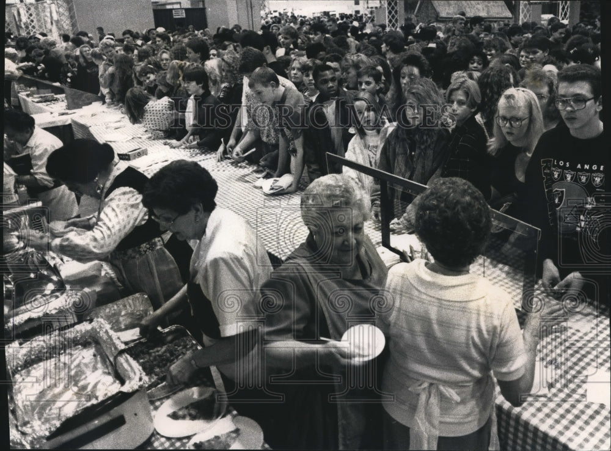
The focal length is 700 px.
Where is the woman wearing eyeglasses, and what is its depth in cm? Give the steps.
Pixel: (210, 268)
Endpoints: (188, 162), (241, 411)
Apparent span = √((241 - 188)² + (411 - 162)²) = 255 px
Real span ≈ 79.0 cm
Distance from the camera = focal length × real span / apparent span = 700 × 79.0 / 255 = 216.9 cm
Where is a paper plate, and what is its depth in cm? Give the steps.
Pixel: (227, 426)
Endpoints: (190, 439), (263, 431)
Apparent span = √((263 - 190)² + (439 - 431)²) = 73 px
Real span ≈ 20.8 cm
Distance from the camera = focal length × real span / apparent span = 700 × 20.8 / 73 = 199.5 cm
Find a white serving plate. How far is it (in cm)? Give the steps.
Pixel: (185, 425)
Endpoints: (154, 428), (226, 401)
Apparent span = √((226 - 154)² + (428 - 401)²) = 77 px
Real span ≈ 22.5 cm
Distance from the camera = focal length × real span / apparent span = 700 × 22.5 / 77 = 204.5 cm
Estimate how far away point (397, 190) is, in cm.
212.9
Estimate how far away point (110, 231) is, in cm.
255.9
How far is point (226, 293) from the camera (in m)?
2.109
